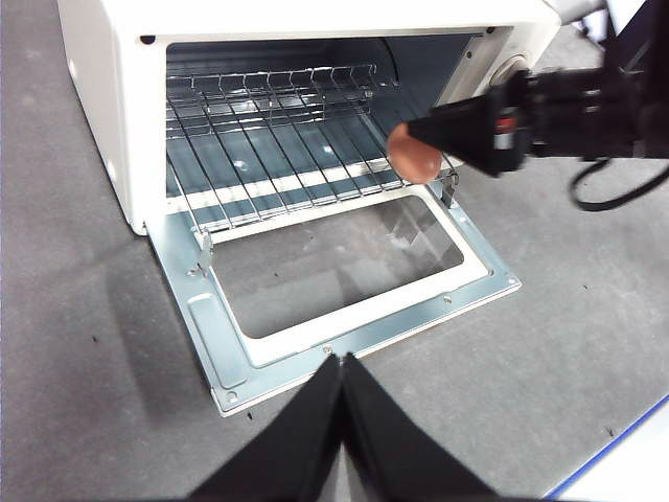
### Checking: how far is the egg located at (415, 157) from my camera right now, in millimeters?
about 409 mm

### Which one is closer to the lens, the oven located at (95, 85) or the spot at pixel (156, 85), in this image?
the spot at pixel (156, 85)

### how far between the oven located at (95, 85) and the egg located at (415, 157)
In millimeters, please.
about 249 mm

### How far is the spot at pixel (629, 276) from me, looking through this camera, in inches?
about 22.3 in

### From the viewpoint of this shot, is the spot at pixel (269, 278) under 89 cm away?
yes

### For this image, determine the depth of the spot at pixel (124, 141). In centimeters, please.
about 29.4 cm

